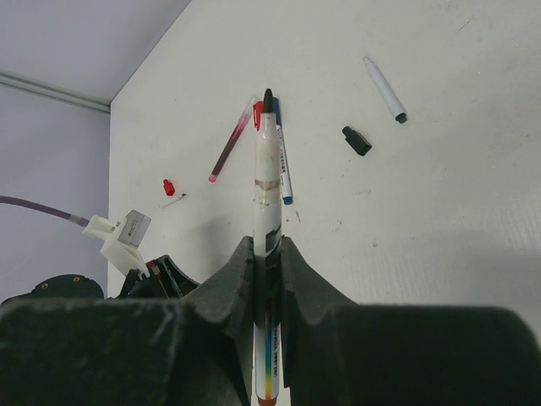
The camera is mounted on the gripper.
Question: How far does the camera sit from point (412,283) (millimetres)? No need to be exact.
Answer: About 274 mm.

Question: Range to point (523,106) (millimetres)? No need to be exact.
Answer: Estimated at 232 mm.

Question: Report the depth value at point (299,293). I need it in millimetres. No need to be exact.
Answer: 83 mm or so.

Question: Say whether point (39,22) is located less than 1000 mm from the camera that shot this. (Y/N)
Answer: Y

